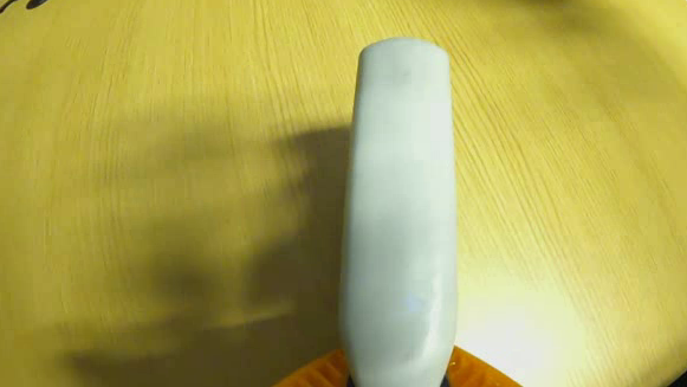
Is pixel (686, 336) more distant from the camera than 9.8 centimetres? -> Yes
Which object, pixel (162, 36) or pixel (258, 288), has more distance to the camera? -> Pixel (162, 36)
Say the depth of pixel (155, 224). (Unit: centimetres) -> Approximately 19.7 centimetres
